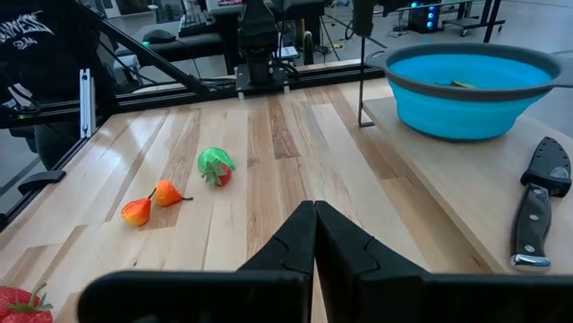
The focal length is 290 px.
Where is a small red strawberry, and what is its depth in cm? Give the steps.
Location: (218, 171)
Opposite edges: (205, 169), (230, 178)
Span in pixels = √((230 - 205)² + (178 - 169)²) = 27 px
Physical span ≈ 3.7 cm
Distance from the camera = focal length · physical span / span in pixels = 290 · 3.7 / 27 = 39.7 cm
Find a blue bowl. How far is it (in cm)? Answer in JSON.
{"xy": [512, 74], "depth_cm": 38.4}
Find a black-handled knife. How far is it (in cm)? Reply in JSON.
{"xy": [546, 178], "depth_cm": 26.9}
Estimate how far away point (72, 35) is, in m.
0.583
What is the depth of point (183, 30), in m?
1.051
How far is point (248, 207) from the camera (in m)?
0.371
